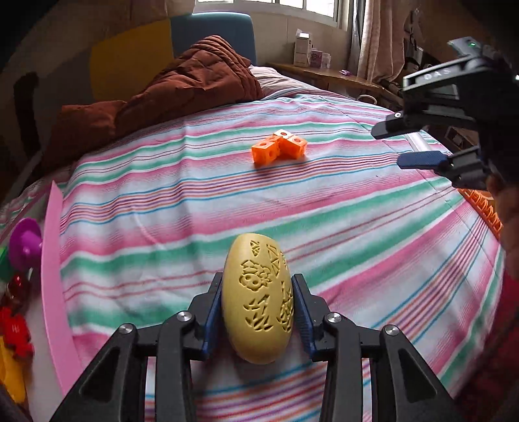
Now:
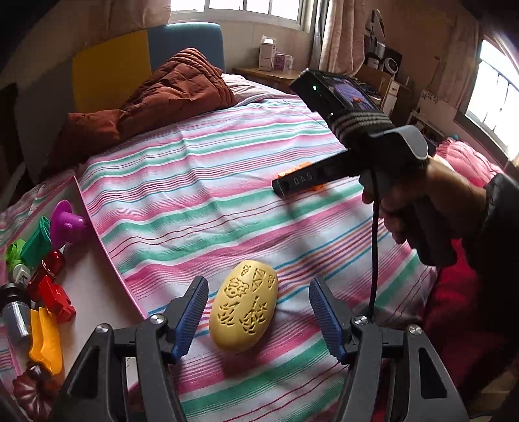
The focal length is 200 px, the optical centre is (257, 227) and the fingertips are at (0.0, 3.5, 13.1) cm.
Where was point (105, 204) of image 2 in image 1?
[71, 223]
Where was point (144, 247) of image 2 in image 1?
[92, 302]
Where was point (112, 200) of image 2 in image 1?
[79, 218]
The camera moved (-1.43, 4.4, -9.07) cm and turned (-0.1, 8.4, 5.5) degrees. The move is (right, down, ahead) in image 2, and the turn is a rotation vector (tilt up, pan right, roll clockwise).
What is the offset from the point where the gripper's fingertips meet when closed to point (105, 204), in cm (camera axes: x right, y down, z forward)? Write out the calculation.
In image 1: (71, 223)
Lens distortion: too large to triangulate
Estimated depth ≈ 19.8 cm
Right of the camera ≈ -19.4 cm
Down from the camera ≈ -3.0 cm
Offset = (right, down, depth) − fingertips = (-19.4, -3.0, 19.8) − (0.0, 3.5, 13.1) = (-19.4, -6.5, 6.7) cm
Would the fingertips close on that exact spot? no
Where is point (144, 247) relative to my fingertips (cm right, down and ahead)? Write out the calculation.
In image 1: (92, 302)
Lens distortion: too large to triangulate
Estimated depth ≈ 16.9 cm
Right of the camera ≈ -10.8 cm
Down from the camera ≈ 2.0 cm
Offset = (right, down, depth) − fingertips = (-10.8, 2.0, 16.9) − (0.0, 3.5, 13.1) = (-10.8, -1.5, 3.8) cm
Would the fingertips close on that exact spot? no
